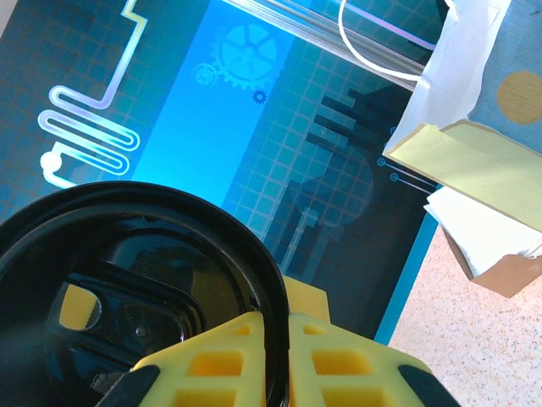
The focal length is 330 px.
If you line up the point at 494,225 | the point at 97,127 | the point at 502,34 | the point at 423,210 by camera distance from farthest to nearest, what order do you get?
the point at 423,210, the point at 97,127, the point at 494,225, the point at 502,34

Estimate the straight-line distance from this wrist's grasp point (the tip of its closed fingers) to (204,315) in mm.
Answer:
26

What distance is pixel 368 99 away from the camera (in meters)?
0.72

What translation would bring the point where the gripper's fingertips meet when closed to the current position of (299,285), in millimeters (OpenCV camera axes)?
(8, -9, 17)

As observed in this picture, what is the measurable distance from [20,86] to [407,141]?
29.67 inches

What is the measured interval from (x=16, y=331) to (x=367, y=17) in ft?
2.31

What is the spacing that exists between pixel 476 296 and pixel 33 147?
2.739 feet

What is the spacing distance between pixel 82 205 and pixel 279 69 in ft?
2.24

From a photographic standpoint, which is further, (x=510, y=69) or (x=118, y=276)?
(x=510, y=69)

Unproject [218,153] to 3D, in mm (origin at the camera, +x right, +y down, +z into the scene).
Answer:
(-111, -112, 693)

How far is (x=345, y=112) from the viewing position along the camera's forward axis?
2.336 ft

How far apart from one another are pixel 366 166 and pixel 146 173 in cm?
46.4

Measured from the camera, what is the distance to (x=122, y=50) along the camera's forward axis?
2.211 feet

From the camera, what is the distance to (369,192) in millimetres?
715

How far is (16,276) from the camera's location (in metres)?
0.09

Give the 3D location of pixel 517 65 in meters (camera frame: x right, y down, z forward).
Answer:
(0.136, -0.078, 0.181)

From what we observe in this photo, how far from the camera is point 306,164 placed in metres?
0.71

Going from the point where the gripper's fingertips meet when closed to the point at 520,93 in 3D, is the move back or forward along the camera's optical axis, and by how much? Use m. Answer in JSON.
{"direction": "forward", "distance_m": 0.089}

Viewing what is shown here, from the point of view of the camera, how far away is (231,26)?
692 mm

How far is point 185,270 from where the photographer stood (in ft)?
0.34

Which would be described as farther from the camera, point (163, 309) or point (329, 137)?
point (329, 137)

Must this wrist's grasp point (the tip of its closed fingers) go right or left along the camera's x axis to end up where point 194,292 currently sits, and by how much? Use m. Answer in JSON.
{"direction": "left", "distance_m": 0.026}

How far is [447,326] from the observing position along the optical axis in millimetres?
503

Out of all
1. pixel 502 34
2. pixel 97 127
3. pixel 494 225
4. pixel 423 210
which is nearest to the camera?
pixel 502 34

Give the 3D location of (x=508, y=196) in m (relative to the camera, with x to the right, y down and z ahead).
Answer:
(0.181, -0.008, 0.251)

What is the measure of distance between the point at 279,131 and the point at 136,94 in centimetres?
30.5
